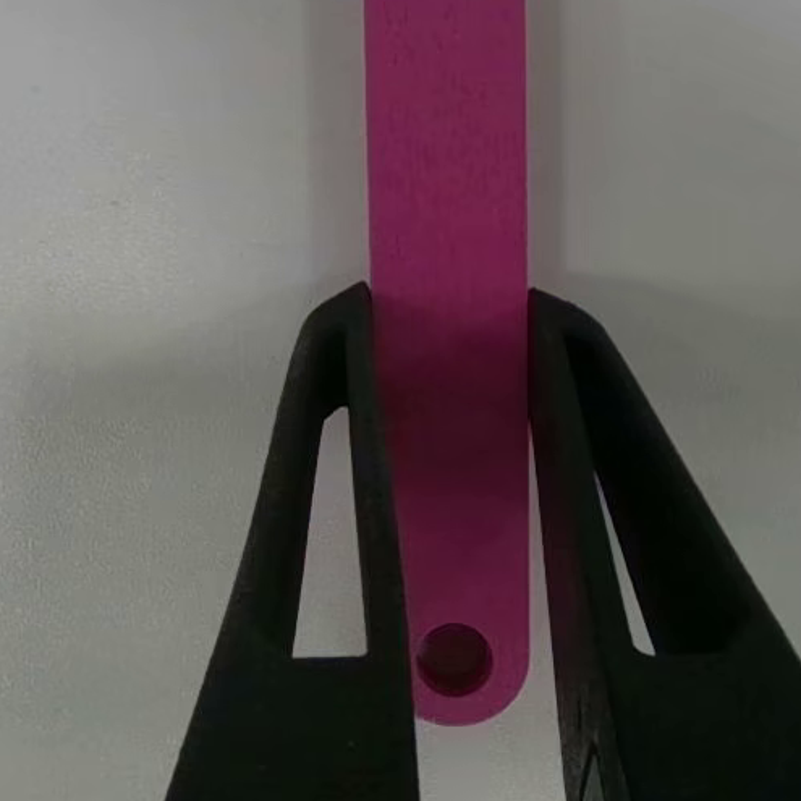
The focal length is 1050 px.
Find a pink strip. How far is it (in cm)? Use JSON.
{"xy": [445, 26], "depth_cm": 10.6}
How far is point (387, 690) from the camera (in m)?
0.076
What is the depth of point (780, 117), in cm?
12.3
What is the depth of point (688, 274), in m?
0.125
